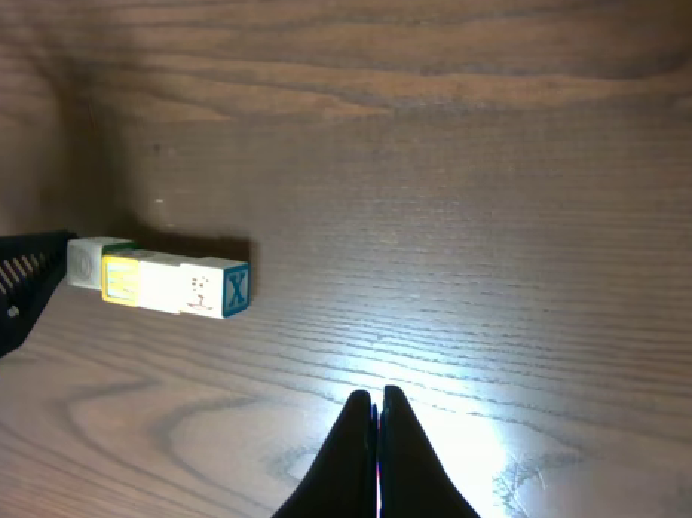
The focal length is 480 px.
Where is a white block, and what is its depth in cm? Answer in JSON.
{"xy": [216, 296], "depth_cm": 28.1}
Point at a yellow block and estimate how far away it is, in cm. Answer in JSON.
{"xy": [121, 267], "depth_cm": 30.0}
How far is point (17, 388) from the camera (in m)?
0.388
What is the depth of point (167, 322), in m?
0.332
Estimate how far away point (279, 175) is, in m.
0.292
